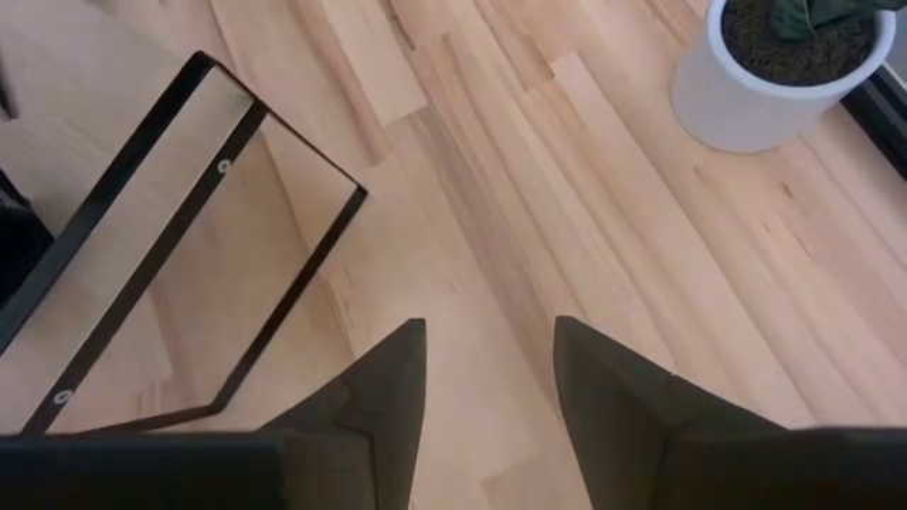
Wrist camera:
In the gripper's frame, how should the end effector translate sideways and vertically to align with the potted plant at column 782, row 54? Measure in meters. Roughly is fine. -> 0.18 right, 0.07 up
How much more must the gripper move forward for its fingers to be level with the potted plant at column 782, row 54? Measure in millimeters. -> 189
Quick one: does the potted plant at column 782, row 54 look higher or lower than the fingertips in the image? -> higher
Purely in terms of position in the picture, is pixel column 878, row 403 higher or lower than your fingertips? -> lower
